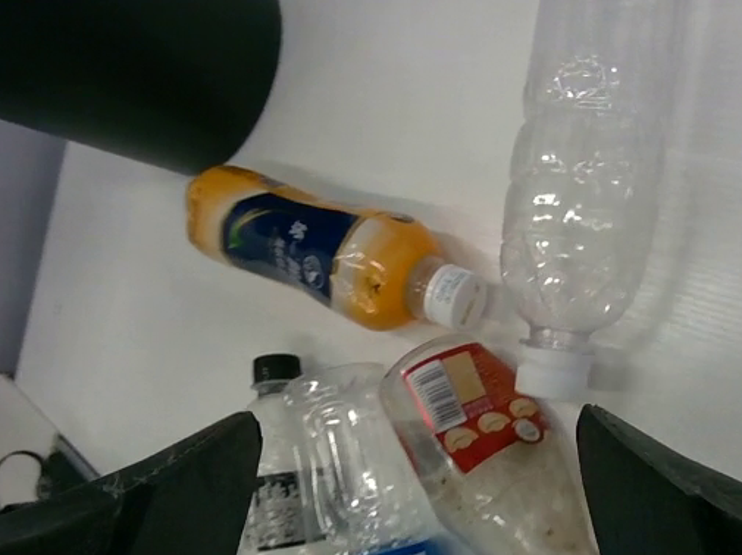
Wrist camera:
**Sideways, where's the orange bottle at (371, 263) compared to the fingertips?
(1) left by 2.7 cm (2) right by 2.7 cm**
(1) left by 2.7 cm

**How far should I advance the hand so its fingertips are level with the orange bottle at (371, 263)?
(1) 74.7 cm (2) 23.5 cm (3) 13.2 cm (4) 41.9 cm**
(3) 13.2 cm

